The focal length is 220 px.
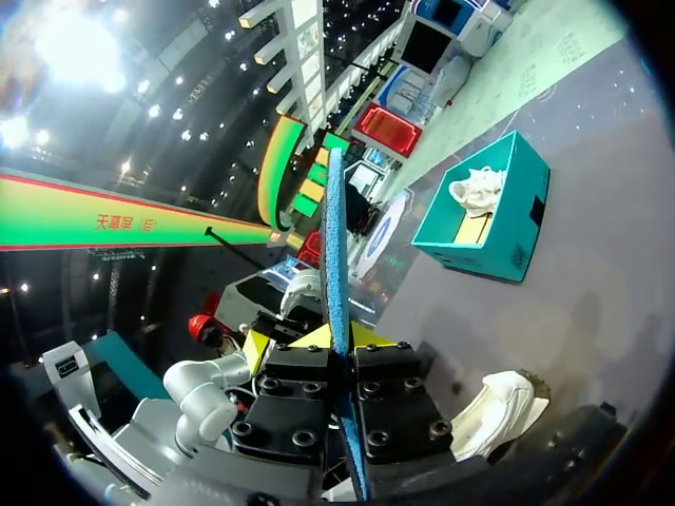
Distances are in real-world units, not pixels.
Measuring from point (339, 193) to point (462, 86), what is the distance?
7.03 metres

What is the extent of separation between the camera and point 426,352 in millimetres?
517

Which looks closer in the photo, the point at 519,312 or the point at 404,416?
the point at 404,416

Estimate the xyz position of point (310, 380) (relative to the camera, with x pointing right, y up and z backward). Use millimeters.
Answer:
(-13, -56, -78)

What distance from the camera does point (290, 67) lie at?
5597 millimetres

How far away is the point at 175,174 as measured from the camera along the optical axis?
4672mm

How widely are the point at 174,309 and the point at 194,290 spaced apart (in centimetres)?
118.9

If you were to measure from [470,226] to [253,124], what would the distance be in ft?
25.33

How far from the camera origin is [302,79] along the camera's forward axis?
6.22 metres

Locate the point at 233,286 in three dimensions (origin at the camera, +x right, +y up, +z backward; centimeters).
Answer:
(-285.5, -115.0, -532.4)

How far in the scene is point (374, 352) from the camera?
0.09m

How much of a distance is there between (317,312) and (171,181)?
661.5 cm

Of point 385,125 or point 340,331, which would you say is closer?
point 340,331

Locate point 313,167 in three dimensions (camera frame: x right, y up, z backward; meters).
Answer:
(-1.021, 2.711, -7.690)

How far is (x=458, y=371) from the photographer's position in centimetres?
36.9

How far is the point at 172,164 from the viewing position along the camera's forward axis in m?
4.42

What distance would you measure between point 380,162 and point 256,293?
588.2cm

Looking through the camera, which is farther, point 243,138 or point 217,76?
point 243,138

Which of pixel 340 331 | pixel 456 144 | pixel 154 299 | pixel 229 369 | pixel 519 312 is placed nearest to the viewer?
pixel 340 331

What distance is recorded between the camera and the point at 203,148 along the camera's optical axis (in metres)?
5.12

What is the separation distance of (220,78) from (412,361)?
267.15 inches

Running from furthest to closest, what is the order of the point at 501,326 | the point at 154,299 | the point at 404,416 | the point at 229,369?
1. the point at 154,299
2. the point at 229,369
3. the point at 501,326
4. the point at 404,416

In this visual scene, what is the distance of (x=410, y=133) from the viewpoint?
676.7cm
